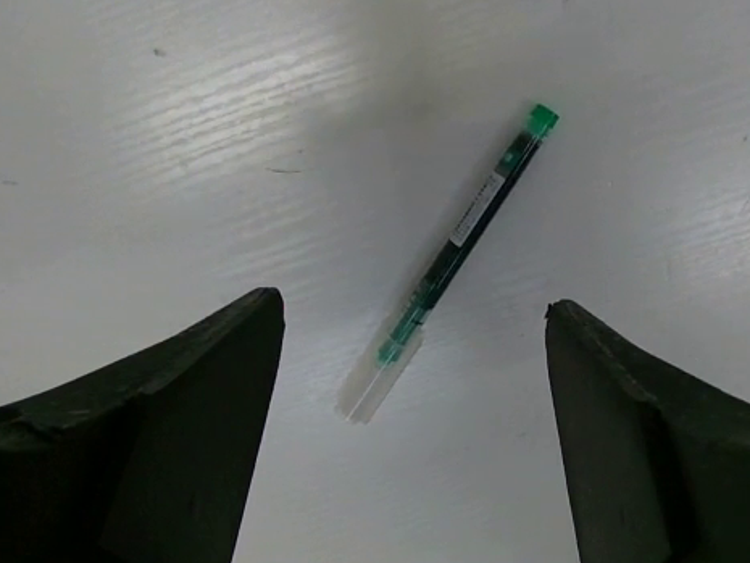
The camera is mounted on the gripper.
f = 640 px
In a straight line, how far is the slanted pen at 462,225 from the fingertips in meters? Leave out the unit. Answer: 0.088
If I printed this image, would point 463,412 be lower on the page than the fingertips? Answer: yes
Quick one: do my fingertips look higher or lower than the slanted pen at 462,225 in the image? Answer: lower
